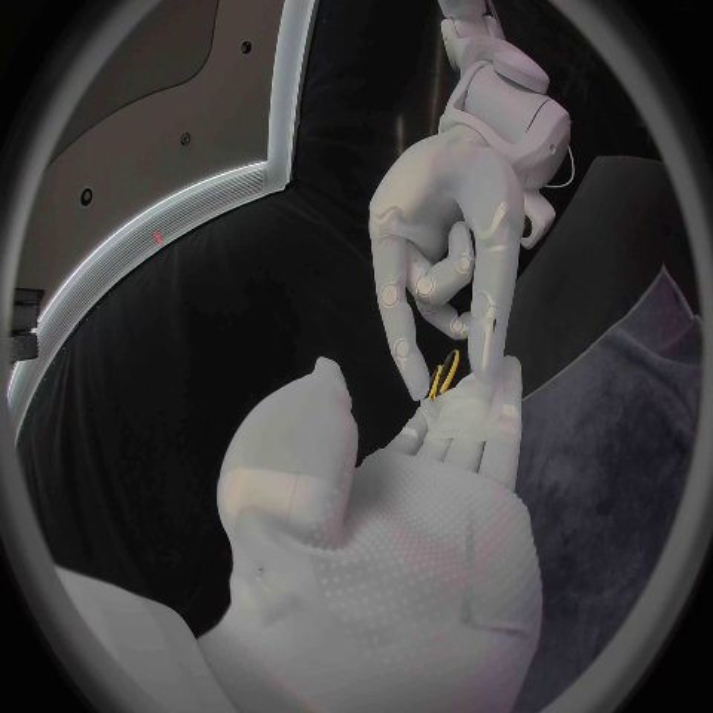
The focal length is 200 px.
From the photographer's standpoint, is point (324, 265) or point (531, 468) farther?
point (324, 265)

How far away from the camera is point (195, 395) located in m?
0.616

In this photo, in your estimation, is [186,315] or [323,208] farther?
[323,208]

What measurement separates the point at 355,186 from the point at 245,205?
736 millimetres

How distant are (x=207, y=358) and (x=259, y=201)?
3.170ft

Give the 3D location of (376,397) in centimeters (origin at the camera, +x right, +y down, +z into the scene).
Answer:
(7.2, 12.8, 81.4)

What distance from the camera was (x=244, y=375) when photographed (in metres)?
0.706

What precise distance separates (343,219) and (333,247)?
0.213 m

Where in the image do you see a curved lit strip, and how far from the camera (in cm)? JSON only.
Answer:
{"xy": [207, 201], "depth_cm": 89.4}

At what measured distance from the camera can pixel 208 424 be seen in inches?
23.53

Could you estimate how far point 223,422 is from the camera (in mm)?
618

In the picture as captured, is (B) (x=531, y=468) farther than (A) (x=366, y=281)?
No

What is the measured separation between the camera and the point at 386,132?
0.801 meters

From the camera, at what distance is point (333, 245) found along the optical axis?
108.2 cm

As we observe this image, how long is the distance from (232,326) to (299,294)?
326 millimetres

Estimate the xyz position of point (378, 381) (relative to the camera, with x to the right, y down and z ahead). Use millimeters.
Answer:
(81, 77, 844)

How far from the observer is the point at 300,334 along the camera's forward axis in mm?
834

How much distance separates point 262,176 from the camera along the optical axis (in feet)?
3.513
